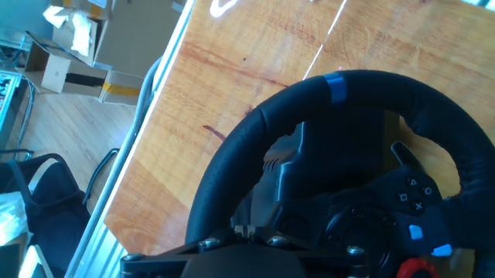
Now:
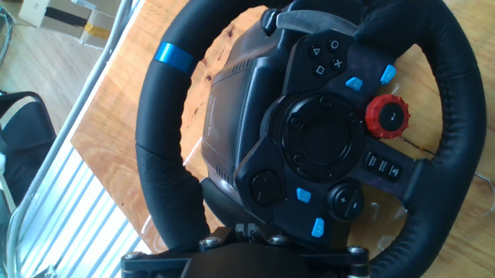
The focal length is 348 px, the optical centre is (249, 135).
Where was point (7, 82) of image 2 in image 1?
[33, 141]
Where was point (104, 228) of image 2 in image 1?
out of view
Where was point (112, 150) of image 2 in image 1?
[145, 231]
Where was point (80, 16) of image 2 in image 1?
[97, 77]
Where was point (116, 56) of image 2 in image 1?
[141, 139]
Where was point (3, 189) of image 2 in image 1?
[42, 264]
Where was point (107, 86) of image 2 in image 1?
[135, 167]
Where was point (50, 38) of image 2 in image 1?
[70, 97]
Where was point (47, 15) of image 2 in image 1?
[67, 80]
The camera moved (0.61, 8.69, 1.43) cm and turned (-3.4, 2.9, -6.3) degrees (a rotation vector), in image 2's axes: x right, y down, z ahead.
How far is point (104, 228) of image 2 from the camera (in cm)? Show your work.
In image 1: out of view, so can't triangulate
Depth ≈ 63.0 cm
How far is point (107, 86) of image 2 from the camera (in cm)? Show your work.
In image 1: (135, 167)
Lens distortion: small
With the camera's turn undone = (135, 167) rotated by (3.4, -2.9, 6.3) degrees = (114, 133)
Shift in y = 133 - 86 = 47 px
Pixels from centre = 133 - 135 = -2 px
Depth = (focal length × move down - pixels from centre × move ahead) / shift = (348 × 8.69 - (-2) × 1.43) / 47 = (3024.12 - (-2.86)) / 47 = 3026.98 / 47 = 64.4 cm
